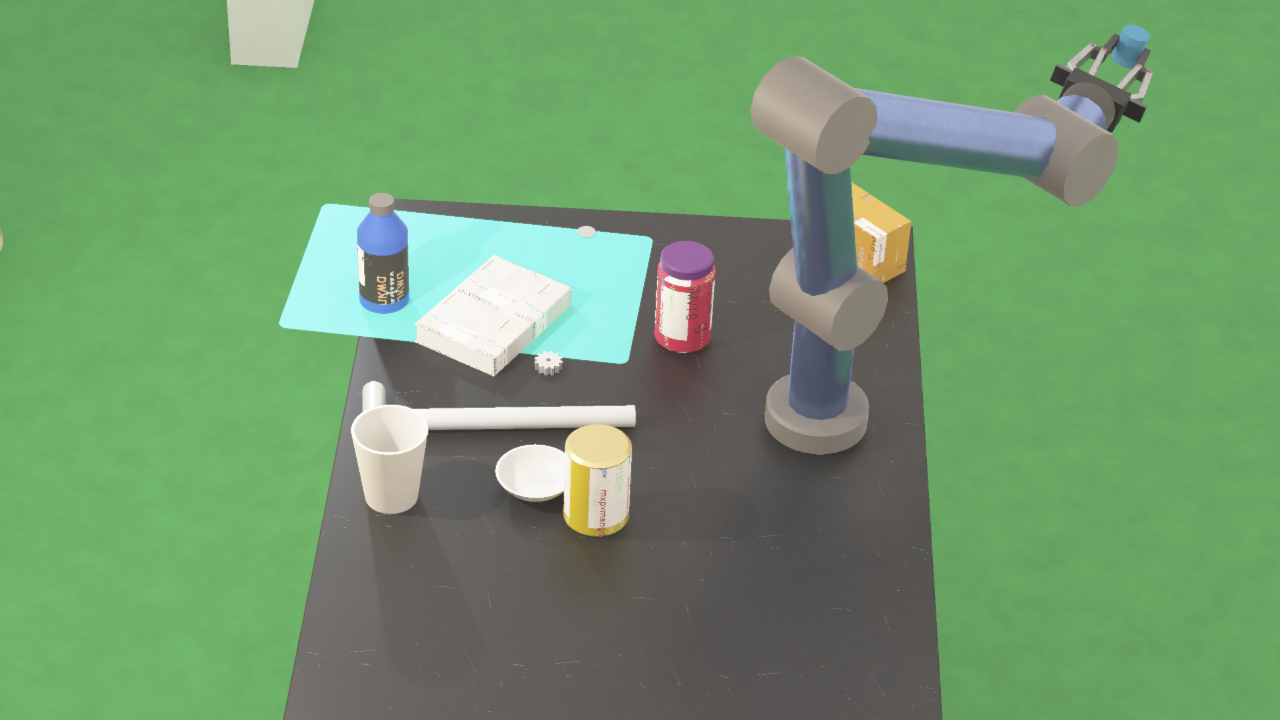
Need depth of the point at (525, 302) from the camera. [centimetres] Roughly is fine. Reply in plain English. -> About 335 centimetres.
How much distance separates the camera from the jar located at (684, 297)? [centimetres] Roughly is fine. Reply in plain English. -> It's roughly 327 centimetres from the lens.
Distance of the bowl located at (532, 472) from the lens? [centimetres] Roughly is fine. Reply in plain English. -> It's roughly 314 centimetres from the lens.
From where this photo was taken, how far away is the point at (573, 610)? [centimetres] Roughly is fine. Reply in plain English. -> 297 centimetres from the camera.
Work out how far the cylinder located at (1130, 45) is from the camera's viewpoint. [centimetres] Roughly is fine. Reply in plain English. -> Looks like 327 centimetres.
